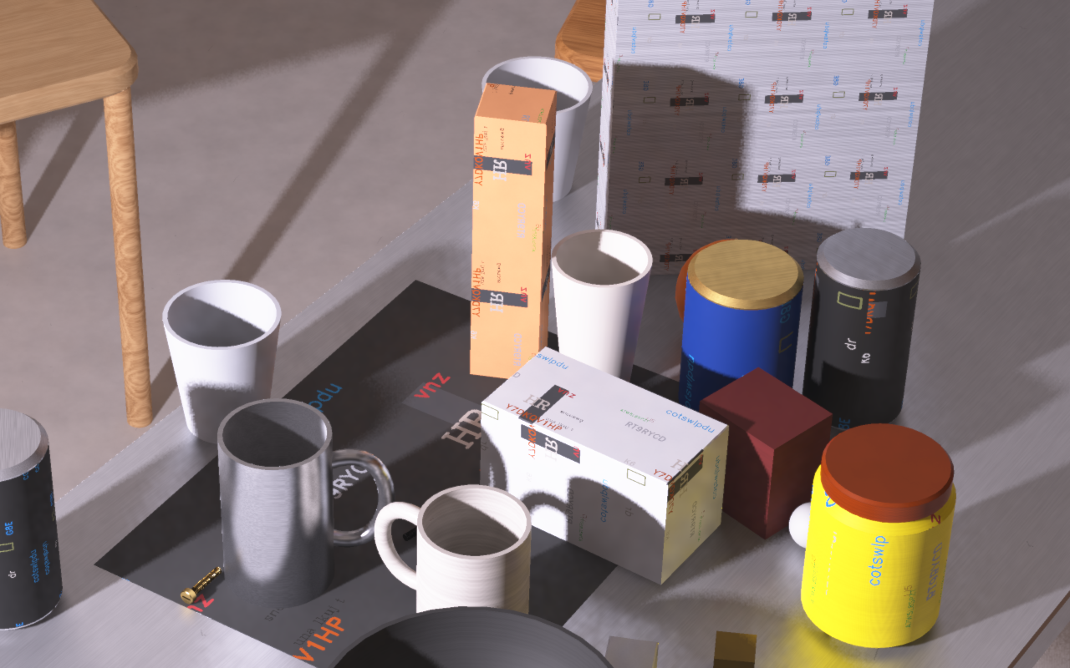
What's the distance to the mug at 284,501 from the camera position? Measure in metres. Return JSON.
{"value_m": 1.68}
how far away is the box at 605,463 from the camera in this shot
Measure in metres. Return JSON.
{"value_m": 1.73}
please estimate depth for the cup at 600,297
Measure in metres. Return JSON.
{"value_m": 1.84}
i need the depth for the surface at 257,589
Measure in metres. Return JSON.
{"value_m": 1.72}
how far away is the block at 767,448 from the camera in this shot
Measure in metres. Return JSON.
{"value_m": 1.75}
depth from camera for the surface at 157,326
Measure in metres. Return JSON.
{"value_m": 3.30}
The surface at 205,336 and the surface at 459,66: which is further from the camera? Return JSON.
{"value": "surface at 459,66"}
What's the depth to the surface at 22,123? Measure in metres. Return JSON.
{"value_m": 3.63}
